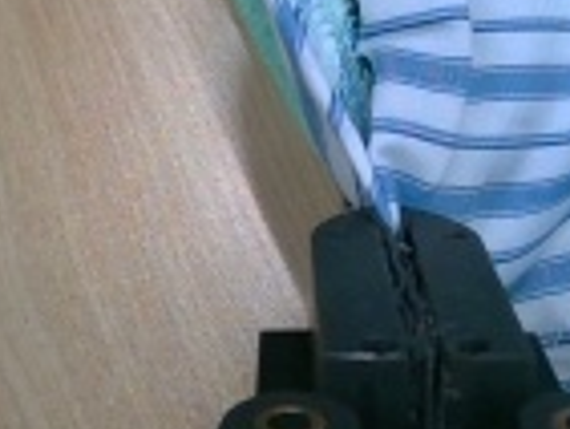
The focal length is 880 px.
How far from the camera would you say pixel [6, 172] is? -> 5.0 inches
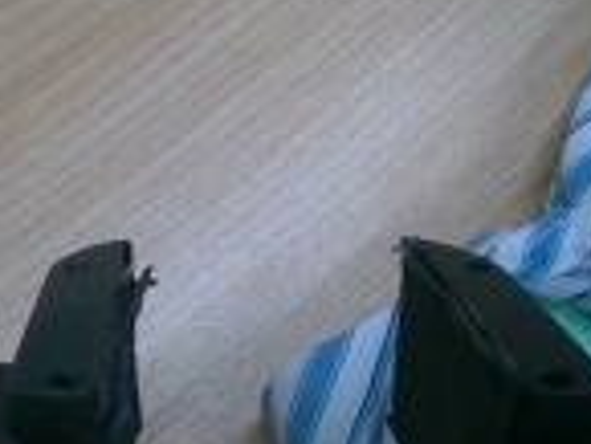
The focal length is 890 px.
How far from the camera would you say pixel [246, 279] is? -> 5.9 inches
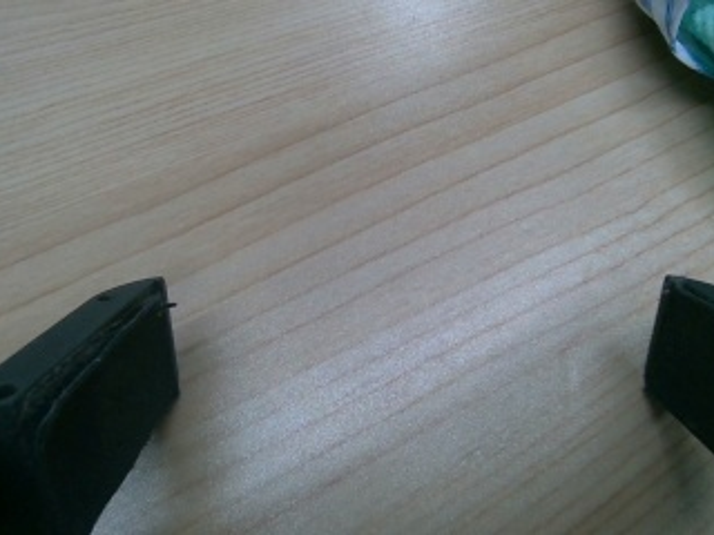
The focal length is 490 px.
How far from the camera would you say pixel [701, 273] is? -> 4.1 inches
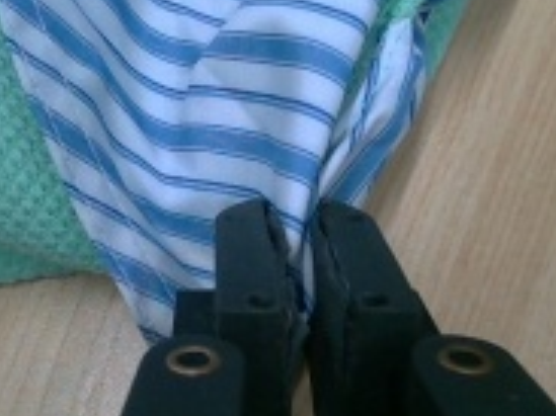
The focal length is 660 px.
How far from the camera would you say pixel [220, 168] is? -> 4.0 inches
